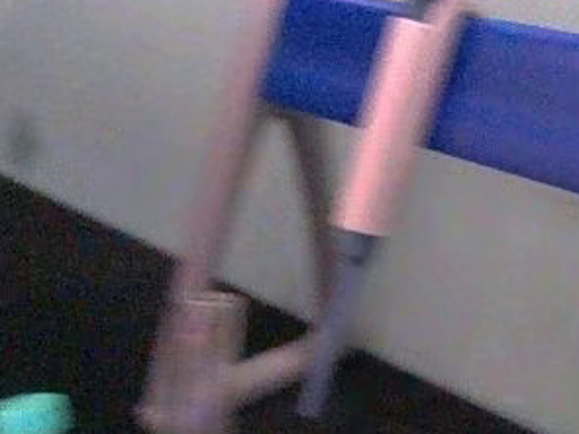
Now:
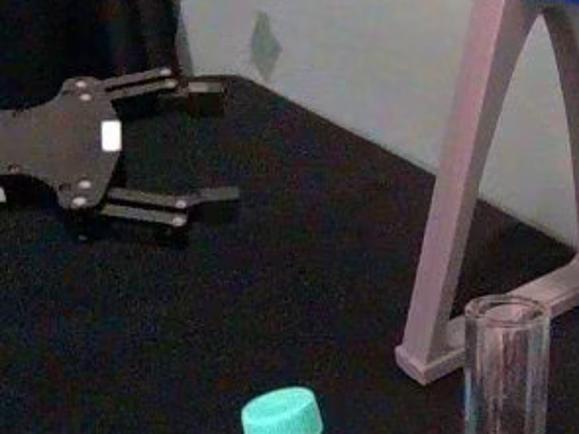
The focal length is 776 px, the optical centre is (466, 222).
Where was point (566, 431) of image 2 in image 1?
out of view
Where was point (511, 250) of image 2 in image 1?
[256, 327]
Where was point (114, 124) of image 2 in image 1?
out of view
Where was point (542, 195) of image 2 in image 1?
[281, 277]
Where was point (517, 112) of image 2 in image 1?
[265, 206]
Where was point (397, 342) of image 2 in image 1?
[142, 404]
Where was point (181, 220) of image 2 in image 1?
out of view
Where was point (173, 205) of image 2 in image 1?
out of view
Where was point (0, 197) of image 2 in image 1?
out of view
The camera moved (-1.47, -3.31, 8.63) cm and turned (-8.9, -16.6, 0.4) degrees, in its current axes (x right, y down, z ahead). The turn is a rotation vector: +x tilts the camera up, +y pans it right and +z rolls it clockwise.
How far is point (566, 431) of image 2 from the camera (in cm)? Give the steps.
In image 1: out of view, so can't triangulate
Estimated depth ≈ 39.4 cm
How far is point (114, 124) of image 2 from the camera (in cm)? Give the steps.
In image 1: out of view, so can't triangulate
Estimated depth ≈ 36.2 cm
